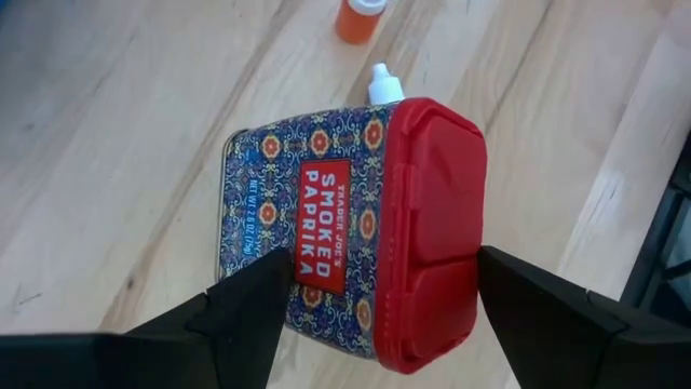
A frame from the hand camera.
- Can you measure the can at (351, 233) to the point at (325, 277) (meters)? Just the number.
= 0.015
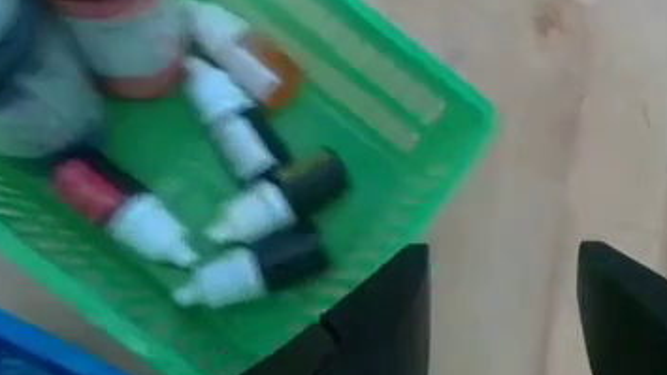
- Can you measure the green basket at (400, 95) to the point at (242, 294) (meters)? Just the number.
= 0.081
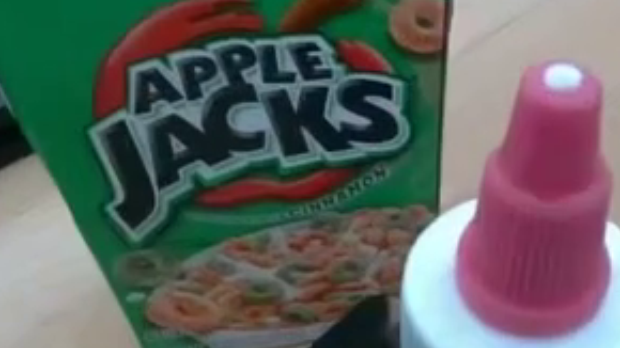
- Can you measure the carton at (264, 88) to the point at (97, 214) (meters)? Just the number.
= 0.043
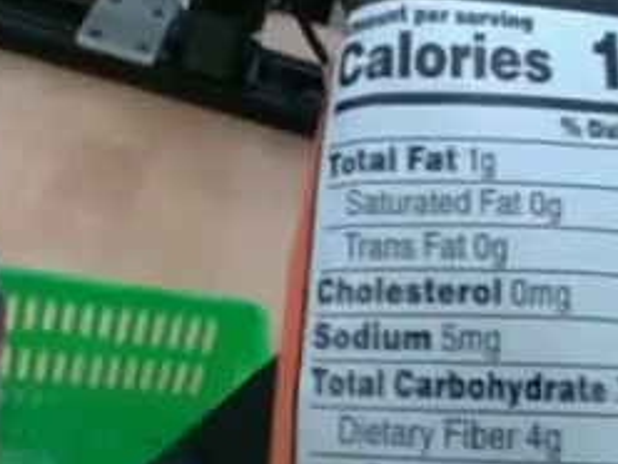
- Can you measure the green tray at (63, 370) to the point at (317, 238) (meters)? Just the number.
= 0.284
